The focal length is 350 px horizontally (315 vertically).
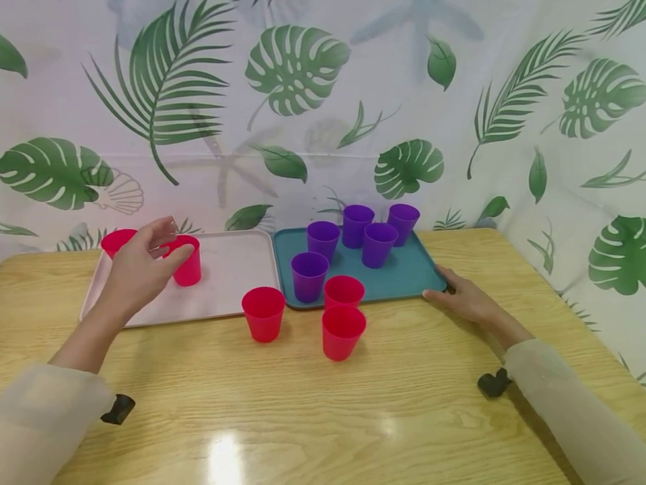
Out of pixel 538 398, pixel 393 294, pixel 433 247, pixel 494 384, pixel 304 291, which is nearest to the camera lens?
pixel 538 398

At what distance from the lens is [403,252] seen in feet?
2.349

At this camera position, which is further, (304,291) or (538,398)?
(304,291)

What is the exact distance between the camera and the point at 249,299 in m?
0.488

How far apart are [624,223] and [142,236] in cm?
70.8

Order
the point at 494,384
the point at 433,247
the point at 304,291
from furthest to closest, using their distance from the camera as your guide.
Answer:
the point at 433,247
the point at 304,291
the point at 494,384

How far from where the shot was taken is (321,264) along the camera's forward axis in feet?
1.831

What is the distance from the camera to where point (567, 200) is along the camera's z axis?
62.6 cm

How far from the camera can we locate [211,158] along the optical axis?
0.581 m

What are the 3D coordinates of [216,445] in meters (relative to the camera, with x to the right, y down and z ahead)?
(-0.126, 0.268, 0.416)

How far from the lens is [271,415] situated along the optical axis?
45.1 cm

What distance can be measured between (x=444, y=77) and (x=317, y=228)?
33.6 cm

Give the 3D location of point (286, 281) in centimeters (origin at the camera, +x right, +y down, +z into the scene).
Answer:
(-6.5, 7.6, 61.8)

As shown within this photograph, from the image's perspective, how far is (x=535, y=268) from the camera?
705 mm

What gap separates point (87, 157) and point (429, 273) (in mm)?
625

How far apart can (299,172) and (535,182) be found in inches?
18.46

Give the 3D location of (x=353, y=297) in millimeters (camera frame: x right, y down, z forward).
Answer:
(44, 88, 503)

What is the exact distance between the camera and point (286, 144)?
1.916 feet

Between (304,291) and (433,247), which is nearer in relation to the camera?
(304,291)

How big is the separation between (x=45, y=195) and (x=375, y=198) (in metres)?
0.571

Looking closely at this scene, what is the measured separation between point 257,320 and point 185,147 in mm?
324

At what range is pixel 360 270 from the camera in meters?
0.678

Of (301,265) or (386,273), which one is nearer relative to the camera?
(301,265)
